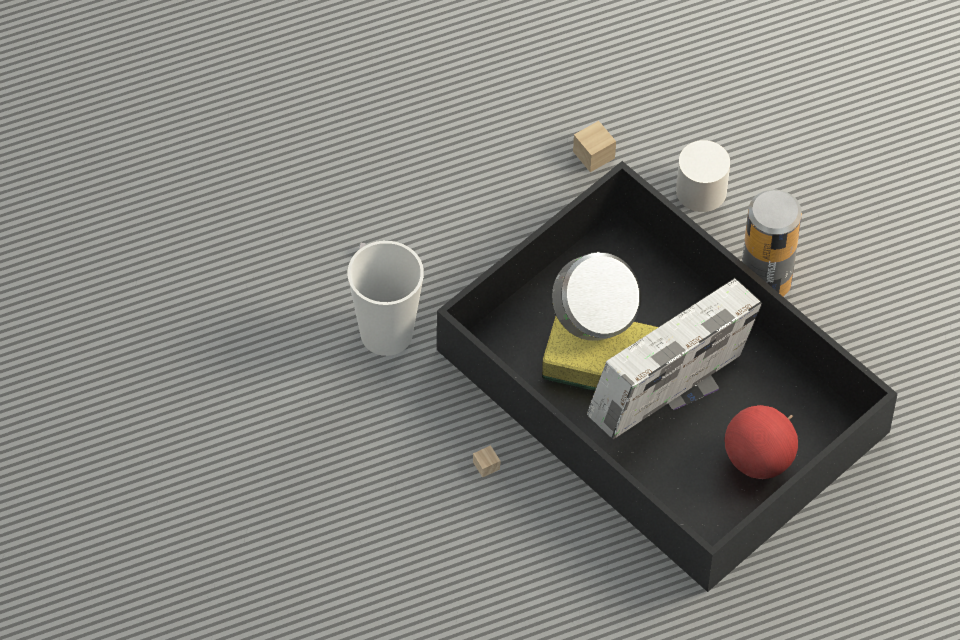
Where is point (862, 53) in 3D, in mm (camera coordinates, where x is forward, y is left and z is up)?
(4134, -404, 282)

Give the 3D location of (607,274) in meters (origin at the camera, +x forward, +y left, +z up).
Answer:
(3.870, -0.126, 0.045)

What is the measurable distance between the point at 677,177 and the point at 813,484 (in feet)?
1.27

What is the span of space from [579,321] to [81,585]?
0.55 m

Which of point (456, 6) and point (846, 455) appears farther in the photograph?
point (456, 6)

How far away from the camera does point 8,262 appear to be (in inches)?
156.83

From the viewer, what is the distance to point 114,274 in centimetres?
397.7

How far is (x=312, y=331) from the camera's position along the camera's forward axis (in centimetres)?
394.4

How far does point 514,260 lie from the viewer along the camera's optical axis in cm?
391.4

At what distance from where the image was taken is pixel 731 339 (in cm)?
386.9

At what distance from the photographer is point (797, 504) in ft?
12.54

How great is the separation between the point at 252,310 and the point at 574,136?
0.38 m

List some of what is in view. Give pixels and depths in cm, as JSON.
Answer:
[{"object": "box", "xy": [673, 358], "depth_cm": 378.8}, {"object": "cup", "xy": [386, 295], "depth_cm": 393.1}]

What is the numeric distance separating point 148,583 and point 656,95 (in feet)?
2.53

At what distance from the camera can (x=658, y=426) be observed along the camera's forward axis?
3.89 m

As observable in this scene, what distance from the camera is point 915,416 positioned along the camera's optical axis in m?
3.90
